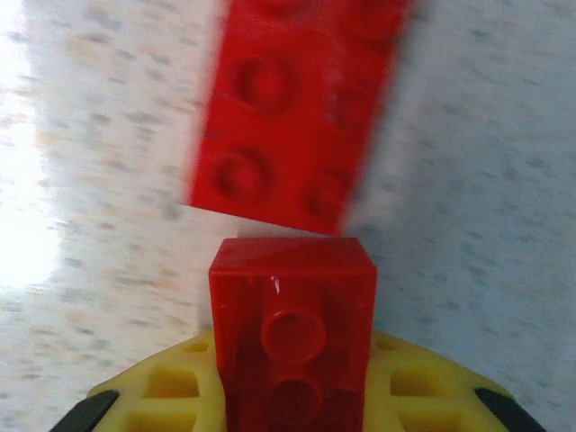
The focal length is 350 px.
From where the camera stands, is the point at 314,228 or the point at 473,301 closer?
the point at 314,228

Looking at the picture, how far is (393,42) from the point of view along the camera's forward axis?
6.1 cm

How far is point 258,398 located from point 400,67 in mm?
76

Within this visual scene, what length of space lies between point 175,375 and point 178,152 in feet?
0.155

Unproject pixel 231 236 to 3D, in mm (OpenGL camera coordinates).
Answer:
(-14, -4, -87)

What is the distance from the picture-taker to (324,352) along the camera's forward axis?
0.069 metres

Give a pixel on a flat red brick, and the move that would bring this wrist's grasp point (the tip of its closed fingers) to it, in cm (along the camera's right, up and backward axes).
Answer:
(288, 108), offset (-0.2, 5.4, 3.2)

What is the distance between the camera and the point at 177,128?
0.078 m

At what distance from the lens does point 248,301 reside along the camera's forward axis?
6.6cm

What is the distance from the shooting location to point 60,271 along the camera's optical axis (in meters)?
0.083

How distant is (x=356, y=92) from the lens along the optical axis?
0.062 m

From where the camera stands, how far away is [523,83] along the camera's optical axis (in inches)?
3.43

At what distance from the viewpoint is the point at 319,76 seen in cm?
6.1

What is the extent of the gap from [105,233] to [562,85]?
4.68 inches

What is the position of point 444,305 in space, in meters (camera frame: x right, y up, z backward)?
(0.046, -0.026, -0.104)

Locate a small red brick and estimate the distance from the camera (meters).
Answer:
[293, 315], 0.065 meters
